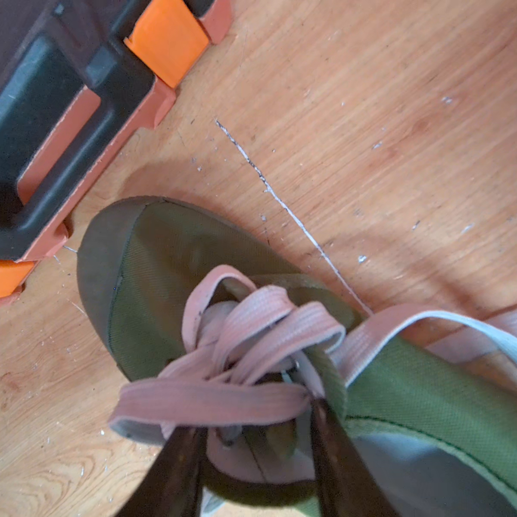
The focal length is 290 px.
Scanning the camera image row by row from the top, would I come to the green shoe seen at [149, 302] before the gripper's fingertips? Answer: Yes.
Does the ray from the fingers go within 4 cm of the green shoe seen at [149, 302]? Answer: No
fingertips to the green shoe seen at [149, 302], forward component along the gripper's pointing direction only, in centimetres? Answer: Approx. 5.1 cm.
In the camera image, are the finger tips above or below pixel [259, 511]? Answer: Above.
